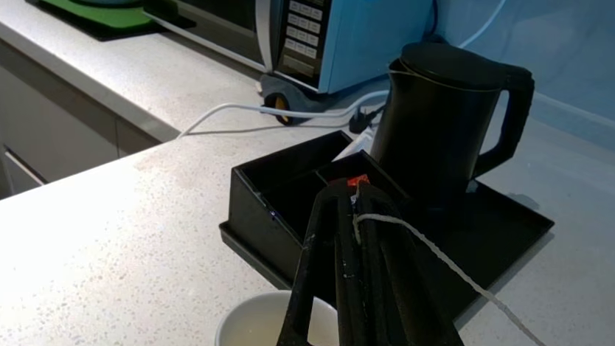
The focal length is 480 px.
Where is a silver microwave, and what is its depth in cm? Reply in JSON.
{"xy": [312, 15], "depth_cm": 72.4}
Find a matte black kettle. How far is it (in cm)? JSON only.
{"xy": [449, 82], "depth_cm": 47.4}
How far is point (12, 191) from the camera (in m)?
1.345
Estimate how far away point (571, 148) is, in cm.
82.6
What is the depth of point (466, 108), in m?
0.484
